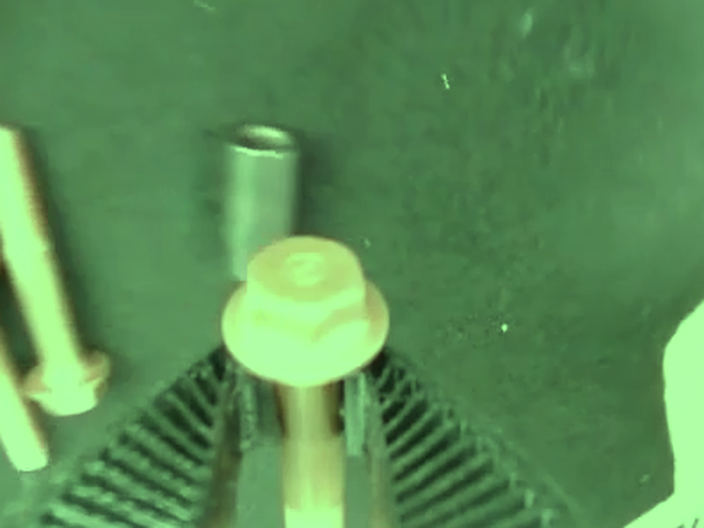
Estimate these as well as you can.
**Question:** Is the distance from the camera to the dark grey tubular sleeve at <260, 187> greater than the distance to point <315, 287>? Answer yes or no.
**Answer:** yes

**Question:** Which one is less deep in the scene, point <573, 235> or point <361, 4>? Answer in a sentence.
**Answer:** It looks like point <361, 4> is nearer.

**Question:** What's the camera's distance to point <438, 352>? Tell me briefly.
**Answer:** Roughly 218mm.

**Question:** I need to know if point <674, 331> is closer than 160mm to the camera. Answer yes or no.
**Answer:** no

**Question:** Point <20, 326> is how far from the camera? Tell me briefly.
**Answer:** About 211mm.

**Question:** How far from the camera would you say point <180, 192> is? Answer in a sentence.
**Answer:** Its depth is about 195mm.

